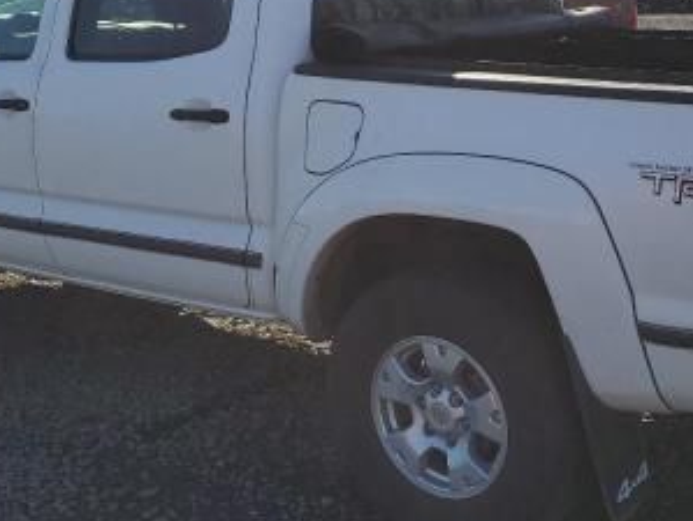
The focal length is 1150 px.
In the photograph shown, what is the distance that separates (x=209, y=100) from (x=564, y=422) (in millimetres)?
1513

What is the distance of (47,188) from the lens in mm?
4371

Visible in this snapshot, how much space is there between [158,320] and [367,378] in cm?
249

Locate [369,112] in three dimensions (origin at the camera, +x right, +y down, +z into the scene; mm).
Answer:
(67, -425, 3279)

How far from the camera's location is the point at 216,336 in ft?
18.0

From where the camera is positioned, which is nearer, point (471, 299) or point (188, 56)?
point (471, 299)

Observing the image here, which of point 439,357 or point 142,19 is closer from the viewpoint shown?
point 439,357

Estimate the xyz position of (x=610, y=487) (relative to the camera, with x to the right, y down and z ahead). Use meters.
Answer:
(0.72, 0.62, 3.09)

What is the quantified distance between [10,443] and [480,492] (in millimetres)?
1989

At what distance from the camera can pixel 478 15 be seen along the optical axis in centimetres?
440

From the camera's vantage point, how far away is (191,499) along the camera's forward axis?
390cm

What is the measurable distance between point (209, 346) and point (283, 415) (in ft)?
3.12

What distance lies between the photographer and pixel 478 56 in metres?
4.22

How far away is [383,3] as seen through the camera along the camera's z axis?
397 cm

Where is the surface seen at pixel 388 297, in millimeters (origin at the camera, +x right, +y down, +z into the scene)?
(123, 108, 3363)

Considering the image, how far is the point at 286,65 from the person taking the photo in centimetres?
356

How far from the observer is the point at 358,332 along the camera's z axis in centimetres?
347

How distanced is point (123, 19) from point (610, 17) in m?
2.09

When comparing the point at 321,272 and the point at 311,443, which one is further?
the point at 311,443

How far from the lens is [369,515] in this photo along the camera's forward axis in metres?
3.71

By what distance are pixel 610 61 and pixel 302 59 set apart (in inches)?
50.2
